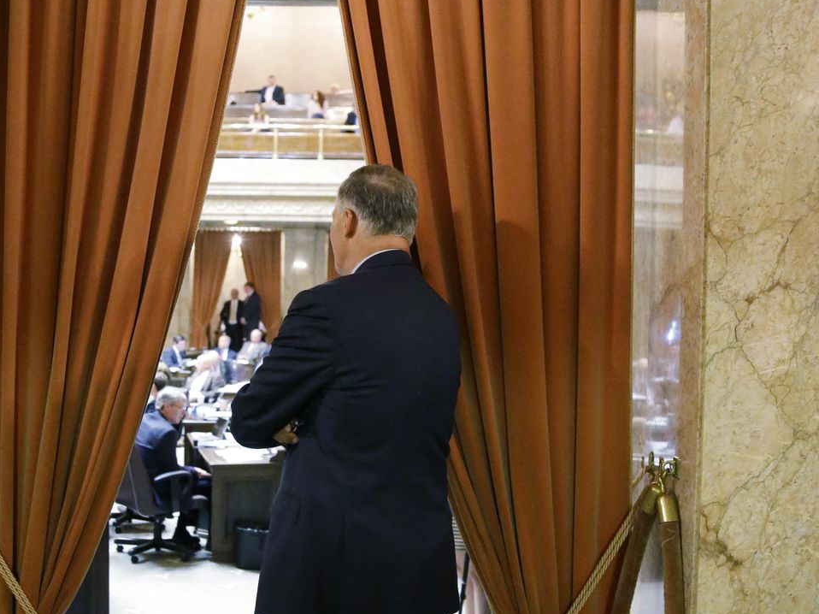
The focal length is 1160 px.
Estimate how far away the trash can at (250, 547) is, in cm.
712.5
